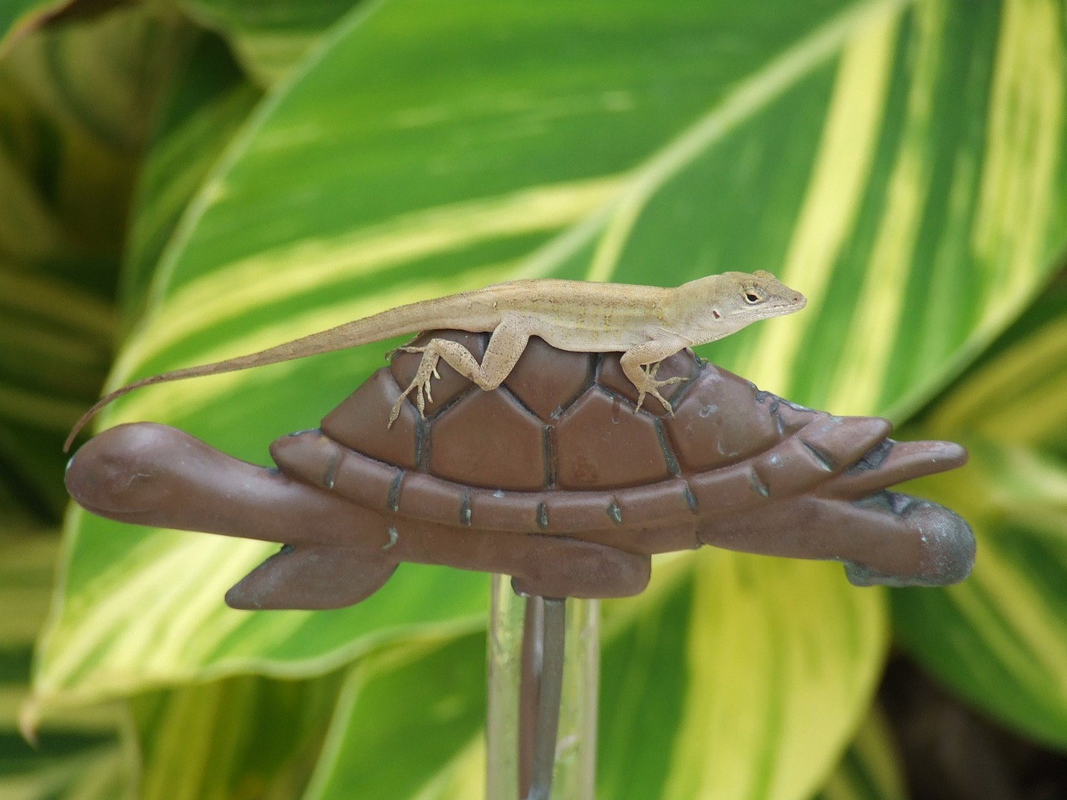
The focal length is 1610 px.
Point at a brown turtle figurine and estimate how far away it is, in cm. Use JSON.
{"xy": [540, 486], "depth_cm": 28.5}
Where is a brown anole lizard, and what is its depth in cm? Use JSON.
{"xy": [543, 318], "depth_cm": 31.4}
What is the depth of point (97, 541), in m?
0.378
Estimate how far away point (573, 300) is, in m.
0.320
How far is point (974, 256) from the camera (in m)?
0.401
